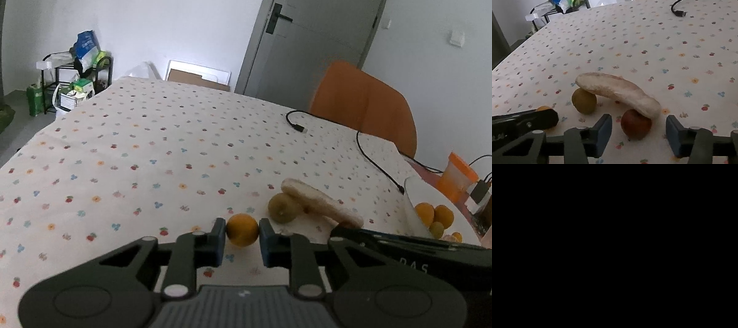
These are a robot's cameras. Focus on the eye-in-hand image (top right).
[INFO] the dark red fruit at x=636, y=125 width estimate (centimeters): 2.6
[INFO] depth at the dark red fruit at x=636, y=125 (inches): 6.3
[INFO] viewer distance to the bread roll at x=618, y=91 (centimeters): 17.6
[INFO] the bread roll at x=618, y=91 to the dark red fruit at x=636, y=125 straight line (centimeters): 3.4
